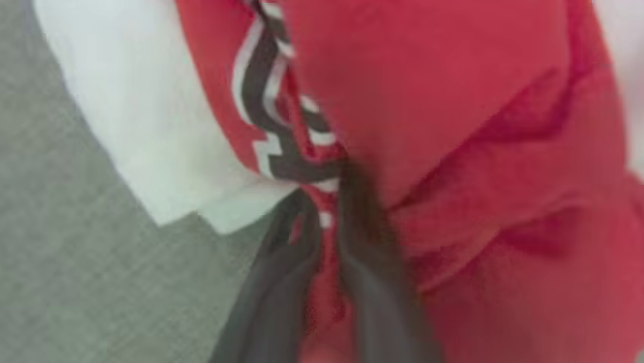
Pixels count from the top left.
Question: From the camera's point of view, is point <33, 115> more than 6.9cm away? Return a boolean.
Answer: True

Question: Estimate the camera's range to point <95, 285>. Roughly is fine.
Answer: 13cm

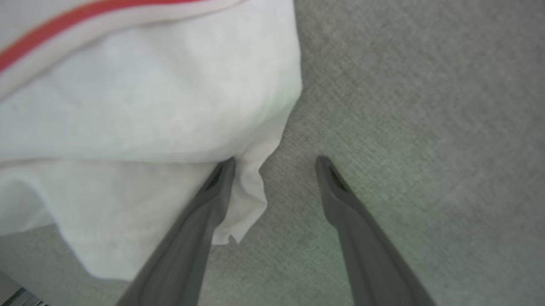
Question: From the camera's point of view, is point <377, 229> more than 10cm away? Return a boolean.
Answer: False

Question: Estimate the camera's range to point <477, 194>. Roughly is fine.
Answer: 10cm

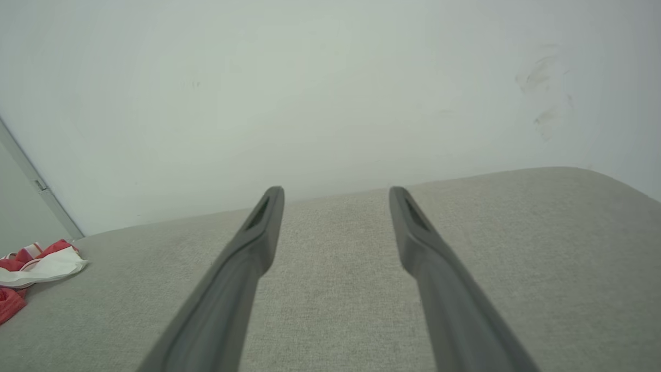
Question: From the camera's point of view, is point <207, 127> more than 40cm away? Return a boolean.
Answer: True

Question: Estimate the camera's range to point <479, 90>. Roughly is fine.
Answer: 56cm

